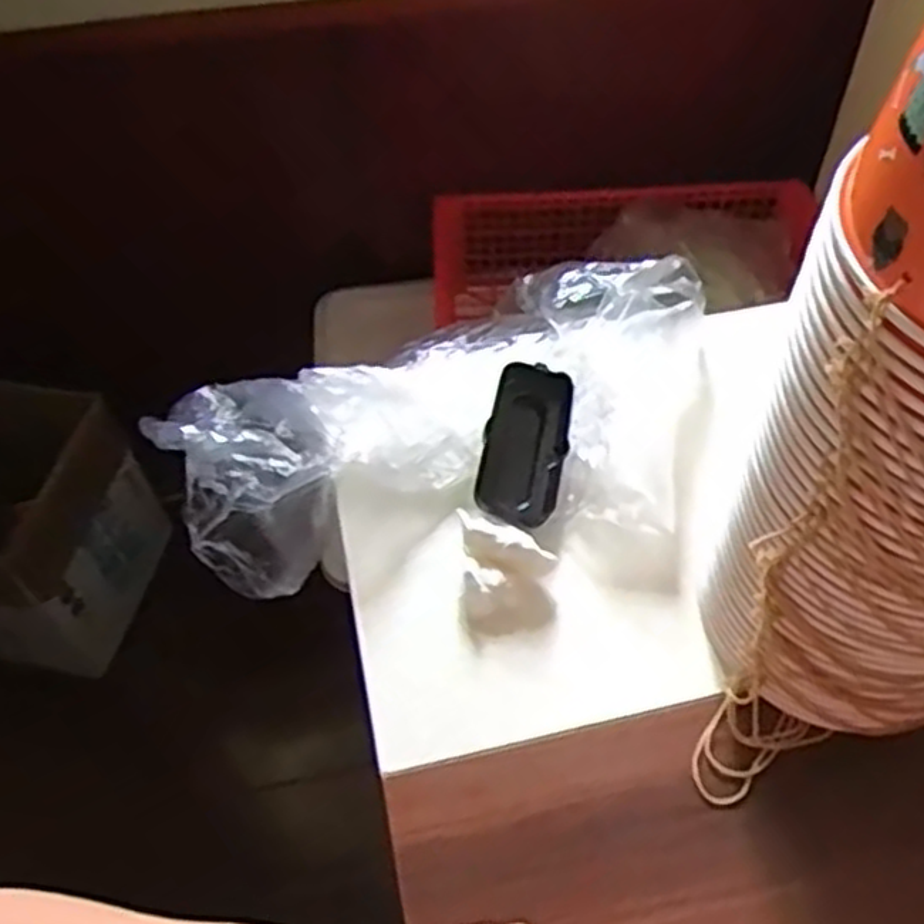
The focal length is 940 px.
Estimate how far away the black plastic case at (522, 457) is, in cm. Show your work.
Endpoints: (543, 365), (509, 525)
Physical span ≈ 10.5 cm
Span in the image = √((543 - 509)² + (525 - 365)²) = 164 px
Distance = focal length · physical span / span in the image = 940 · 10.5 / 164 = 60.2 cm
